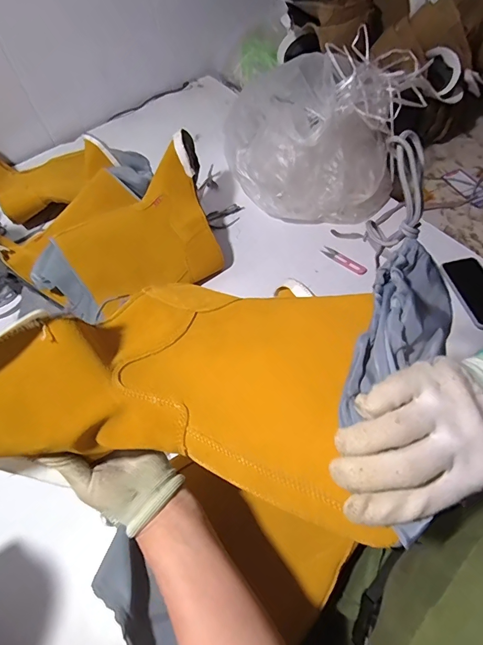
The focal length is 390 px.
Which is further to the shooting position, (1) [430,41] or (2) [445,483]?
(1) [430,41]

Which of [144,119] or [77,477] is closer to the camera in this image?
[77,477]

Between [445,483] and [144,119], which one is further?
[144,119]

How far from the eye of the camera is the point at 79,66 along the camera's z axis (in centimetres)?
120.6

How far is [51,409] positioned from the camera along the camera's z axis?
0.942 ft

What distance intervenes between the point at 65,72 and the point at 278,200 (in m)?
0.882

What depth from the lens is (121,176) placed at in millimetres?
826

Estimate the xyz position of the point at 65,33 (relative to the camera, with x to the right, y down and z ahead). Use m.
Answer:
(-0.519, -0.854, 1.152)

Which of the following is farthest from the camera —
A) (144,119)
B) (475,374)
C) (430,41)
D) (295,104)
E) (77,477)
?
(144,119)

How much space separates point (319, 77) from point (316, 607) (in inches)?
32.72

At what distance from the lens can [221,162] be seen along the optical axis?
1000 millimetres

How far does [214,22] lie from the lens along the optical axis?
1.257 metres

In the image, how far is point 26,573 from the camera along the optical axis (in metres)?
0.567

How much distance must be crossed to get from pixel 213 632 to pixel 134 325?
0.249 m

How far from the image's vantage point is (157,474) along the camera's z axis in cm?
35.3

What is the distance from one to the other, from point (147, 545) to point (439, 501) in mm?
239

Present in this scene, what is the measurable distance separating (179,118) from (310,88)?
0.538 m

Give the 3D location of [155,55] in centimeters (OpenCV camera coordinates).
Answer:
(-28.3, -87.7, 128.0)

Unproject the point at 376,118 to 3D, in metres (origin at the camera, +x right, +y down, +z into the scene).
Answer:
(0.269, -0.406, 0.775)

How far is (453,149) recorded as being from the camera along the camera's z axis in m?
1.052

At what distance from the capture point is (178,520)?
1.107 ft

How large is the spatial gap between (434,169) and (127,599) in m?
1.122

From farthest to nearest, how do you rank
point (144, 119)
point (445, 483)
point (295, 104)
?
point (144, 119) → point (295, 104) → point (445, 483)
